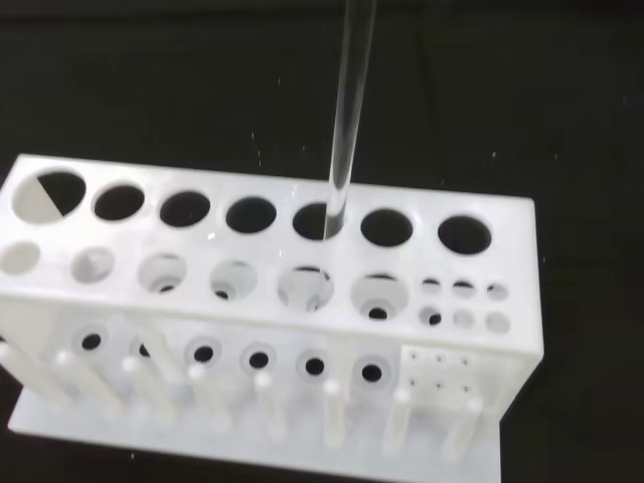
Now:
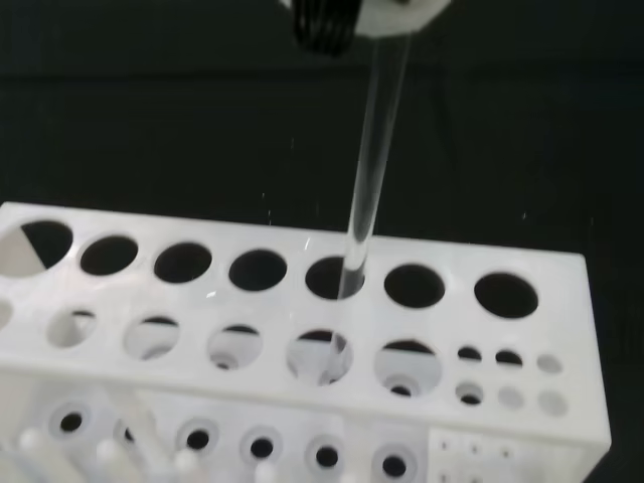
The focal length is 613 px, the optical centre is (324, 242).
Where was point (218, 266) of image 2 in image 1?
[216, 211]
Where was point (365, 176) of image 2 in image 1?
[342, 139]
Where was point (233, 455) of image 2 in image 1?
[235, 366]
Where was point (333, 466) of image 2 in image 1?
[320, 374]
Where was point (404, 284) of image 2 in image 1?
[382, 216]
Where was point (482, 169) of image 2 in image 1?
[457, 105]
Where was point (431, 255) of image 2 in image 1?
[401, 201]
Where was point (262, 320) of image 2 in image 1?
[256, 258]
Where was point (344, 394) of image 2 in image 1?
[326, 320]
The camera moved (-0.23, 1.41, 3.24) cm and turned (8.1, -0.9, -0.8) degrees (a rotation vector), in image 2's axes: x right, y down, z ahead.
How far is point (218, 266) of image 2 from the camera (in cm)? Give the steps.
Match in image 1: (216, 211)
Lens distortion: small
Corrected for the turn = (216, 211) rotated by (-8.1, 0.9, 0.8) degrees = (225, 296)
Shift in y = 296 − 266 = 30 px
Pixels from centre = 296 − 242 = 54 px
Depth = (focal length × move down − pixels from centre × move ahead) ÷ shift = (613 × 1.41 − 54 × 3.24) ÷ 30 = (864.33 − 174.96) ÷ 30 = 689.37 ÷ 30 = 23.0 cm
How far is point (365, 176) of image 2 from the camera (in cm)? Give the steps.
Match in image 1: (342, 139)
Lens distortion: small
Corrected for the turn = (342, 139) rotated by (-8.1, 0.9, 0.8) degrees = (352, 227)
Shift in y = 227 − 176 = 51 px
Pixels from centre = 227 − 242 = -15 px
Depth = (focal length × move down − pixels from centre × move ahead) ÷ shift = (613 × 1.41 − (-15) × 3.24) ÷ 51 = (864.33 − (-48.6)) ÷ 51 = 912.93 ÷ 51 = 17.9 cm
